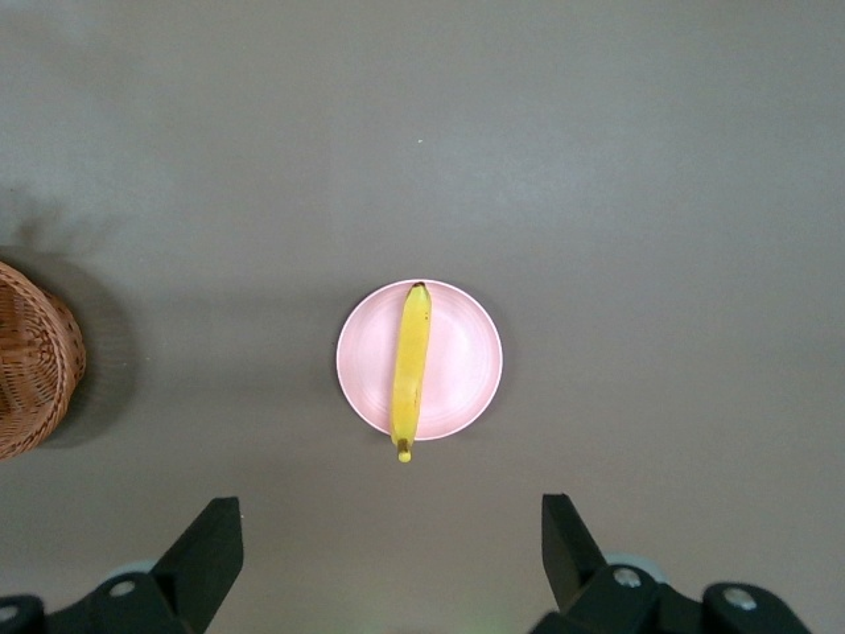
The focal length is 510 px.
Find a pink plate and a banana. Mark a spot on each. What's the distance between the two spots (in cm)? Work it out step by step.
Pink plate: at (462, 357), depth ≈ 62.3 cm
Banana: at (409, 363), depth ≈ 59.7 cm
Difference across the image ≈ 6.4 cm
Depth difference = 62.3 − 59.7 = 2.6 cm
Total distance = √(difference across the image² + depth difference²) = √(6.4² + 2.6²) = 6.9 cm
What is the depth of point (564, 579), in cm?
12.3
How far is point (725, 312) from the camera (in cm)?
62.1
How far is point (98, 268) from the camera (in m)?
0.613
